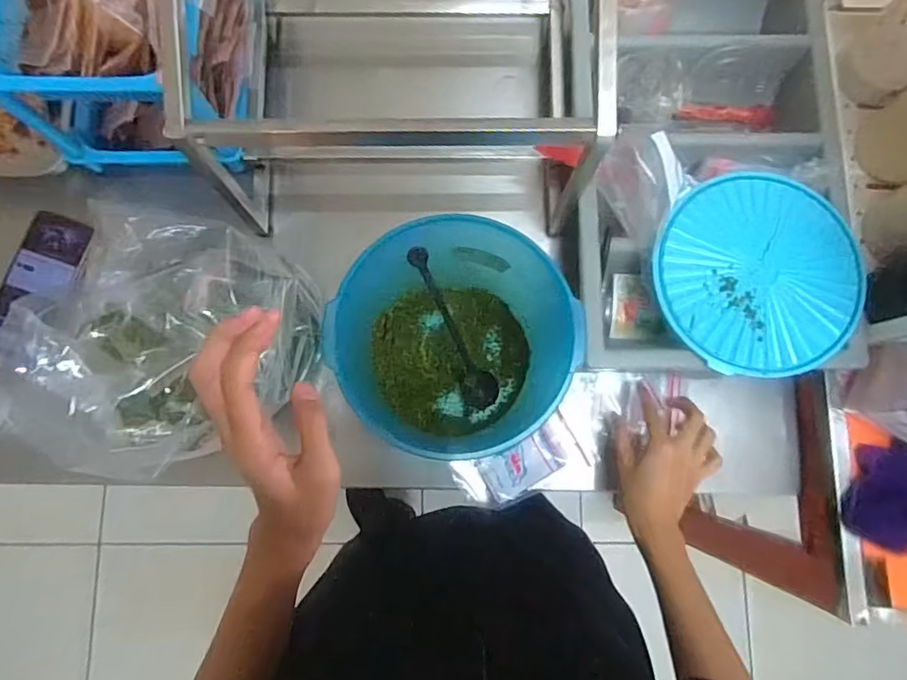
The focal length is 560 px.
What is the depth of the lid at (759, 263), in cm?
56.2
